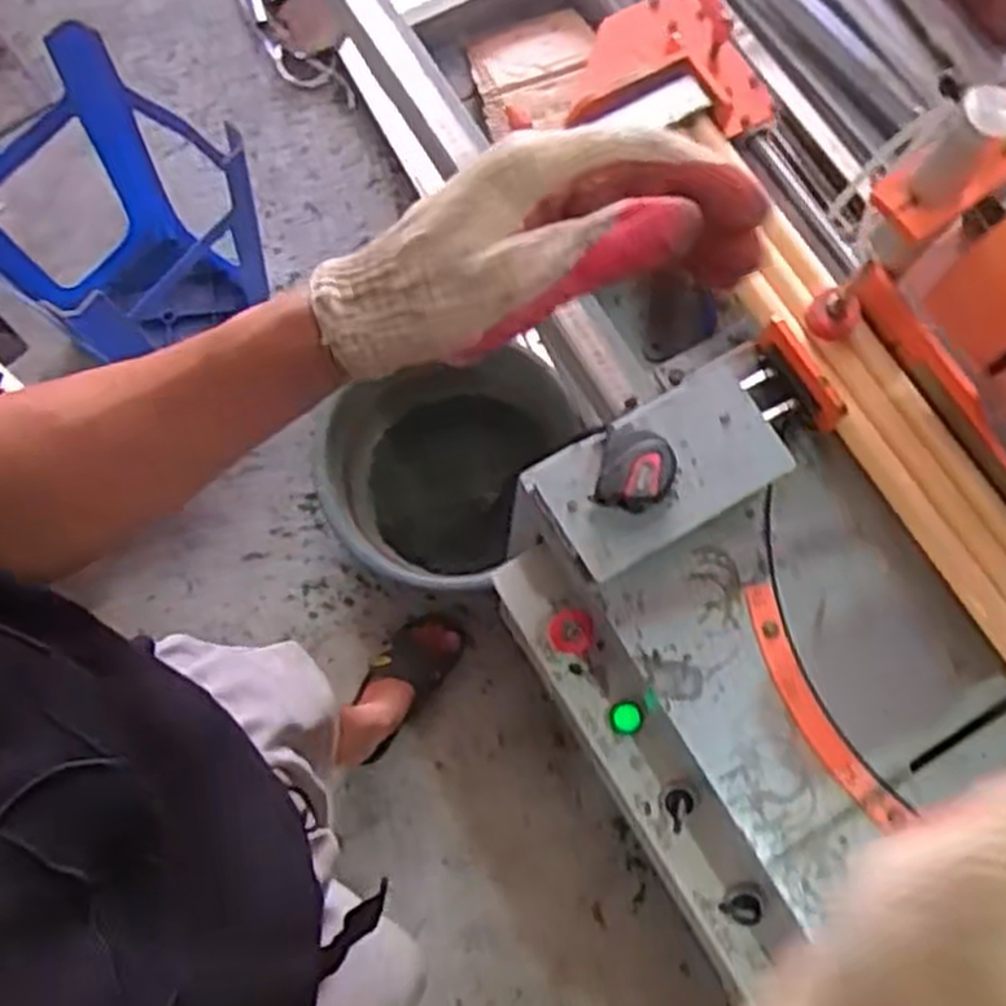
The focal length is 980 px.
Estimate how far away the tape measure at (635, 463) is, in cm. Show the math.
Opposite edges: (630, 425), (630, 513)
Physical span ≈ 7.3 cm
Span in pixels = 513 − 425 = 88 px
Distance from the camera = focal length × physical span ÷ span in pixels = 980 × 7.3 ÷ 88 = 81.3 cm
